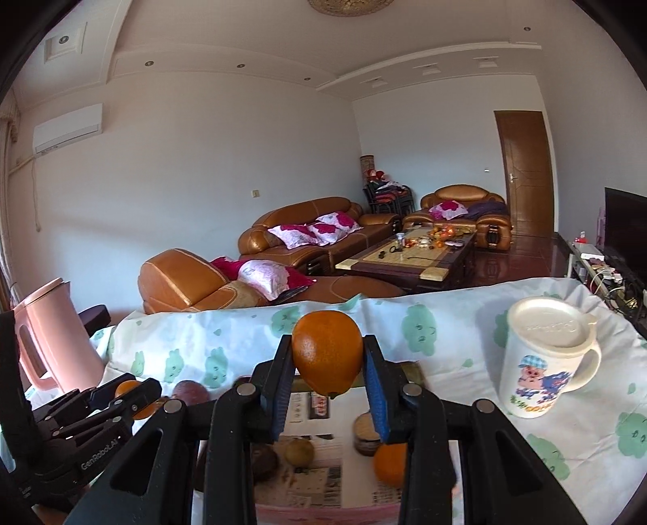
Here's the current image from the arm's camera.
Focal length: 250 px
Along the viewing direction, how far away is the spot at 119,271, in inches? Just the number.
67.7
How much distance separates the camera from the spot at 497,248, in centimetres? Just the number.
263.0
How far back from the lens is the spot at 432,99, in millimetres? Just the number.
3214
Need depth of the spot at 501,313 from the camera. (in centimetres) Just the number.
26.4
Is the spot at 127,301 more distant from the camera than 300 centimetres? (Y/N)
N
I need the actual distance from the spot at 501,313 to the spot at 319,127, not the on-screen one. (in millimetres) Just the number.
4144
